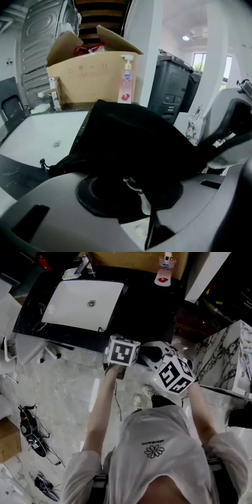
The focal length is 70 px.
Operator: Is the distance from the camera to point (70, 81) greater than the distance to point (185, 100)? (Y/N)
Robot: N
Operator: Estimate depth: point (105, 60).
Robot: roughly 11.0 inches
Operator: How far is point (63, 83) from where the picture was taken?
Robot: roughly 12.1 inches
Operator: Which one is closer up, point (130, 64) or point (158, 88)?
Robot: point (130, 64)
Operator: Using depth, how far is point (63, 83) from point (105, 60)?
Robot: roughly 10.3 inches
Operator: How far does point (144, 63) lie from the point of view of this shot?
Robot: roughly 21.2 inches
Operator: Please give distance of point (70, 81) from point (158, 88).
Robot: roughly 34.2 inches
